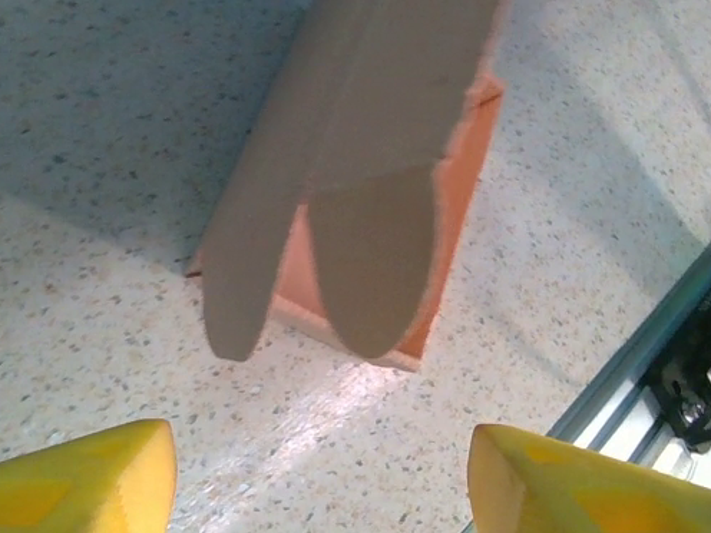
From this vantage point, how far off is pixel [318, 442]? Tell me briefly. 260 mm or so.
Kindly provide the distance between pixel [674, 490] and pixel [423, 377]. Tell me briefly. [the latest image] Best guess: 223 mm.
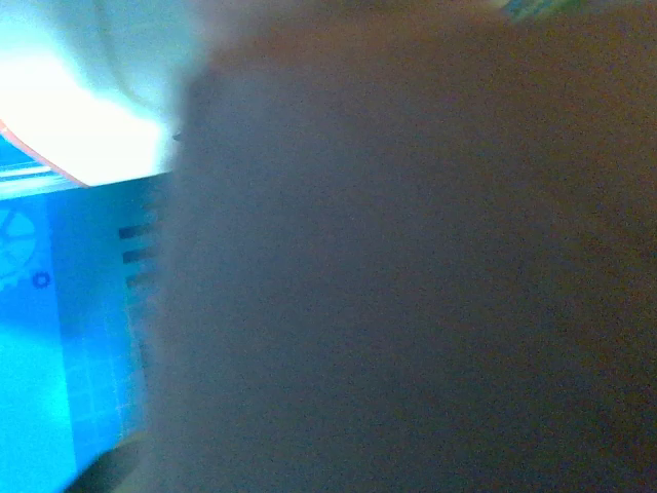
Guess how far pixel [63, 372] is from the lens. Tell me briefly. It's about 611 mm away.
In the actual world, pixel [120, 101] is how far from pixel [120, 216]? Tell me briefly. Approximately 581 mm.
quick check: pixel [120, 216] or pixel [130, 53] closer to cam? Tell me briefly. Going with pixel [130, 53].
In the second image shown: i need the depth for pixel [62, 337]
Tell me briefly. It's roughly 624 mm from the lens.
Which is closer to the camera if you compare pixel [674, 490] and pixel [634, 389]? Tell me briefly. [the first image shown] Pixel [674, 490] is the nearer one.
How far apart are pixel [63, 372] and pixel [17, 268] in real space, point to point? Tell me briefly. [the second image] 186 mm
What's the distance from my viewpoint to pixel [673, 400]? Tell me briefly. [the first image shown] Maybe 377 mm.
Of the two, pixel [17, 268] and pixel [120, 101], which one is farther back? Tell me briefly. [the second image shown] It's pixel [17, 268].
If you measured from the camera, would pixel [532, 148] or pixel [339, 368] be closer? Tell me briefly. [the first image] Pretty sure it's pixel [339, 368].
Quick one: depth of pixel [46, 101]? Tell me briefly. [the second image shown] Estimated at 162 mm.
